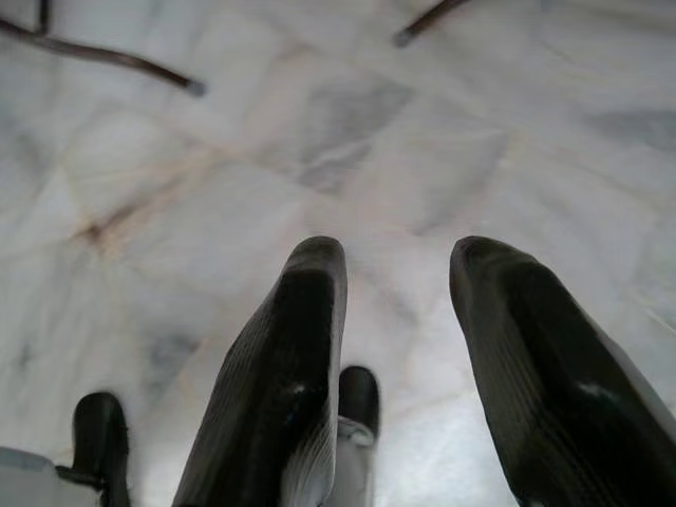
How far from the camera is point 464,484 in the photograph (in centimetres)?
58.9

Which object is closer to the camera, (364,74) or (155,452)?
(155,452)

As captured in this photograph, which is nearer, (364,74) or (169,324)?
(169,324)

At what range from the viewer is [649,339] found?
2.093ft

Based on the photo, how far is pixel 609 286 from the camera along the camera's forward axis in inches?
26.39

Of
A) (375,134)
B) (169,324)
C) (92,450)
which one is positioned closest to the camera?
(92,450)

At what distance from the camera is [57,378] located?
24.91 inches

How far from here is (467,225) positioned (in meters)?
0.70

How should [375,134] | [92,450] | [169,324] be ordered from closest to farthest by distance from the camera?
[92,450], [169,324], [375,134]

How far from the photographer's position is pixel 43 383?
63.1cm

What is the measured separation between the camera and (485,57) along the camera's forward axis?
0.82m

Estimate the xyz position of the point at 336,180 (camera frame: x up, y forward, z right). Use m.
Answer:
(0.115, 0.722, -0.004)

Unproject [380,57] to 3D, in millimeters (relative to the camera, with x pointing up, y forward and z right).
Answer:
(365, 813, 80)

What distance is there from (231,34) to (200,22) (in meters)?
0.07

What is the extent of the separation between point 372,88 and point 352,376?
51.8 cm

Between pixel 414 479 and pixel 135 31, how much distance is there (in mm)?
931

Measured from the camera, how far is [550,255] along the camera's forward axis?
690 millimetres

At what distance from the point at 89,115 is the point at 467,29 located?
2.449ft

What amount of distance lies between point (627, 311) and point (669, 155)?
0.35 meters

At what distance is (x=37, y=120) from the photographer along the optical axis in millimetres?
800

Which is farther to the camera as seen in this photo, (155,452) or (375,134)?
(375,134)

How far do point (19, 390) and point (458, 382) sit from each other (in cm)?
65.0

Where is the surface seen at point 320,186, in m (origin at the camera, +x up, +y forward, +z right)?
(0.104, 0.718, -0.031)
